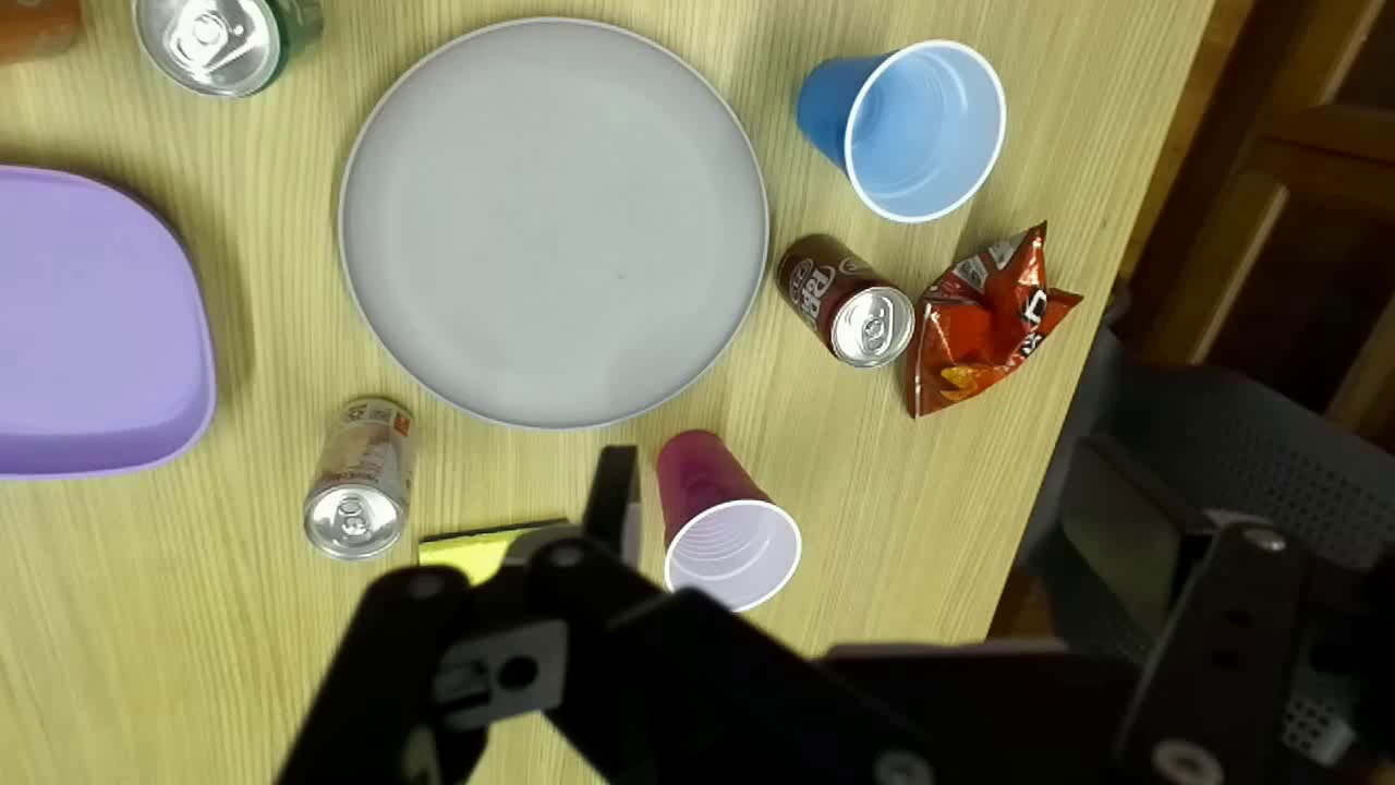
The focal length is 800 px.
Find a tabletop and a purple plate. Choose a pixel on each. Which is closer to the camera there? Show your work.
Tabletop: pixel (165, 612), depth: about 57.6 cm
Purple plate: pixel (92, 323), depth: about 46.9 cm
Compare the depths: 46.9 < 57.6
Closer to the camera: purple plate
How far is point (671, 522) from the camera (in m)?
0.536
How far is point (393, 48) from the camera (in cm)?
44.6
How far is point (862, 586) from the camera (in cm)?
72.6
